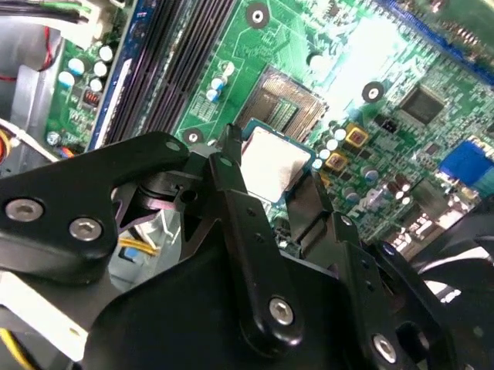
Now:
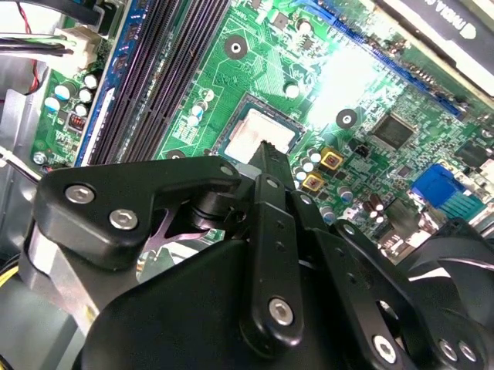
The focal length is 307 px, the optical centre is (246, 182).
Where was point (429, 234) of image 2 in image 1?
[461, 214]
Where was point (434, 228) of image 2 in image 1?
[463, 209]
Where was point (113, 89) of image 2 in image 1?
[129, 61]
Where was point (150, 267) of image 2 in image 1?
[168, 250]
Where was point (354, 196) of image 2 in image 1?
[379, 176]
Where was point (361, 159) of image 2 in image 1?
[387, 136]
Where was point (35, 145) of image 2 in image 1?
[48, 124]
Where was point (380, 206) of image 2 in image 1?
[406, 187]
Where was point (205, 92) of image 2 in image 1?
[225, 64]
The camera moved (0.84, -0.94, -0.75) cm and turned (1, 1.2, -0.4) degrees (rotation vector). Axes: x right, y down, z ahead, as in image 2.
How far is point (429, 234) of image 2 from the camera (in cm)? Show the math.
Same point in image 1: (461, 214)
Lens distortion: small
Without the rotation = (461, 214) rotated by (-1, -1.2, 0.4) degrees = (452, 220)
Disparity in x = 452 - 429 = 23 px
Pixels from centre = 452 - 246 = 206 px
Depth = (focal length * move right - pixels from centre * move ahead) / disparity = (307 * 0.84 - 206 * (-0.75)) / 23 = (257.88 - (-154.5)) / 23 = 412.38 / 23 = 17.9 cm
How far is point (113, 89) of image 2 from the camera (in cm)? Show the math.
Same point in image 1: (129, 61)
Lens distortion: small
Without the rotation = (129, 61) rotated by (-1, -1.2, 0.4) degrees = (123, 65)
Disparity in y = 65 - 89 = -24 px
Pixels from centre = 65 - 182 = -117 px
Depth = (focal length * move down - pixels from centre * move ahead) / disparity = (307 * (-0.94) - (-117) * (-0.75)) / (-24) = (-288.58 - 87.75) / (-24) = -376.33 / (-24) = 15.7 cm
